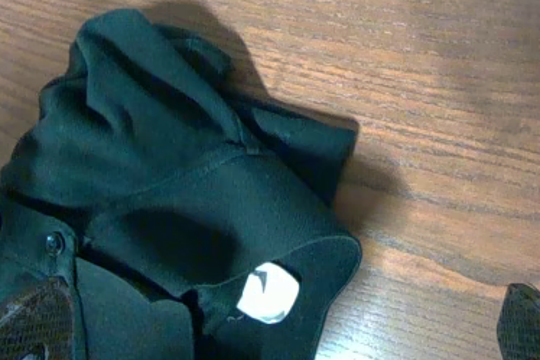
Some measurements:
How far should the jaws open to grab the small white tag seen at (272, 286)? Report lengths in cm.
2.8 cm or so.
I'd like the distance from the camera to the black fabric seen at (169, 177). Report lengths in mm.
Roughly 273 mm from the viewpoint.
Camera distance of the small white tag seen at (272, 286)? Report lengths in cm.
It's roughly 25.7 cm from the lens.
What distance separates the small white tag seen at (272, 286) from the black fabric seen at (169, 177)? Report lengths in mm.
My estimate is 86 mm.
